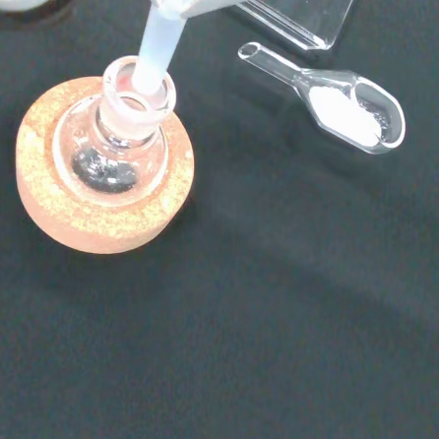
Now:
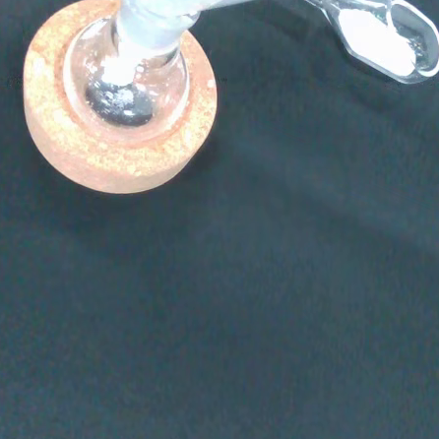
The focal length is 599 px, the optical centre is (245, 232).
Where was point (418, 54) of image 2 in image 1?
[383, 127]
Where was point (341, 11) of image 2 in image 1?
[310, 88]
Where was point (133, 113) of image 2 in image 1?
[116, 181]
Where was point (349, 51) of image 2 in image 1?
[319, 124]
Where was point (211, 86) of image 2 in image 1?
[188, 156]
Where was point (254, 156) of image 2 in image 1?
[230, 220]
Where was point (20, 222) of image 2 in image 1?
[7, 281]
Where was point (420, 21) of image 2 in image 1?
[384, 98]
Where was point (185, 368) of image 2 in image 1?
[159, 422]
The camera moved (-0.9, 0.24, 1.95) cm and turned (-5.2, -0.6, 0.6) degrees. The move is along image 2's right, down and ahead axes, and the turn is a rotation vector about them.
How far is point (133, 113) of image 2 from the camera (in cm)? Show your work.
Same point in image 1: (116, 181)
Lens distortion: small
Corrected for the turn = (116, 181) rotated by (5.2, 0.6, -0.6) degrees = (120, 127)
Disparity in y = 127 - 113 = 14 px
Pixels from centre = 127 - 232 = -105 px
Depth = (focal length × move down - pixels from centre × move ahead) / disparity = (599 × 0.24 - (-105) × 1.95) / 14 = (143.76 - (-204.75)) / 14 = 348.51 / 14 = 24.9 cm
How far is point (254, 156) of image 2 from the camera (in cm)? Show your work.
Same point in image 1: (230, 220)
Lens distortion: small
Corrected for the turn = (230, 220) rotated by (5.2, 0.6, -0.6) degrees = (236, 166)
Disparity in x = 236 - 254 = -18 px
Pixels from centre = 236 - 245 = -9 px
Depth = (focal length × move right - pixels from centre × move ahead) / disparity = (599 × (-0.9) - (-9) × 1.95) / (-18) = (-539.1 - (-17.55)) / (-18) = -521.55 / (-18) = 29.0 cm
